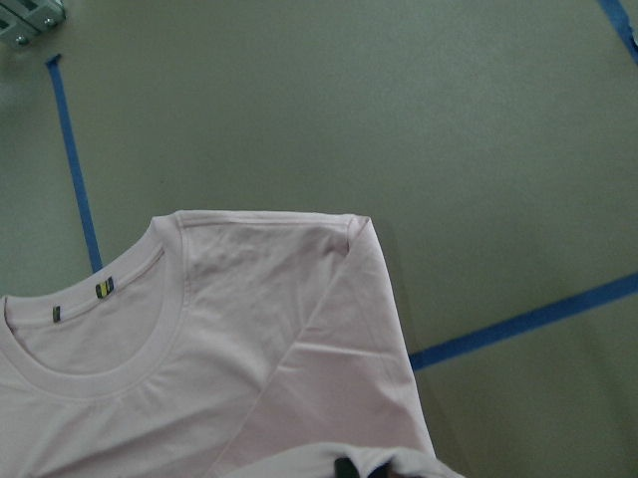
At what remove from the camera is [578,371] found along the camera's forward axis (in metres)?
0.255

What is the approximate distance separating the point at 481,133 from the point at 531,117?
0.101 feet

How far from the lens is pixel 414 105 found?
1.016 feet

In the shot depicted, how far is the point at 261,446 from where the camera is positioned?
0.972ft

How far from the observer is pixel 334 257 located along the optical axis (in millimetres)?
300

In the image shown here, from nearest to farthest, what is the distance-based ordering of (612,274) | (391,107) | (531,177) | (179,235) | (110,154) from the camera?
(612,274)
(531,177)
(391,107)
(179,235)
(110,154)

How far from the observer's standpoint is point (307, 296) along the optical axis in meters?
0.303

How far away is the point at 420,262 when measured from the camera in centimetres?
29.0

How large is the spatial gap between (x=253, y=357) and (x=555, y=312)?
0.189 meters

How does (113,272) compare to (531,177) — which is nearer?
(531,177)

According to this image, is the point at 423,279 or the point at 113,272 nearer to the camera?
the point at 423,279

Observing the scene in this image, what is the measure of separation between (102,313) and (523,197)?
31.0cm

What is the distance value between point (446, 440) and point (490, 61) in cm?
23.9

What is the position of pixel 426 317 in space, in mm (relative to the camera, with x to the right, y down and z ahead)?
(65, 49, 284)

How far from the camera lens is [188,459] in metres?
0.310

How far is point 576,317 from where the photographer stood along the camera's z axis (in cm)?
26.0

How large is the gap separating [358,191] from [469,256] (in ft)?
0.272

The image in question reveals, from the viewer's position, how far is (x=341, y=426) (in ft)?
0.930

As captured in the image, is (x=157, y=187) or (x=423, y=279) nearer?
(x=423, y=279)

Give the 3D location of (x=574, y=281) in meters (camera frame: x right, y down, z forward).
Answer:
(0.145, 0.025, 0.263)

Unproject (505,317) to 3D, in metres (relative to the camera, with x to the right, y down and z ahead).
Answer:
(0.109, 0.047, 0.271)

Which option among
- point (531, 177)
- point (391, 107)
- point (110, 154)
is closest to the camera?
point (531, 177)

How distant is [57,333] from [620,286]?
391 mm
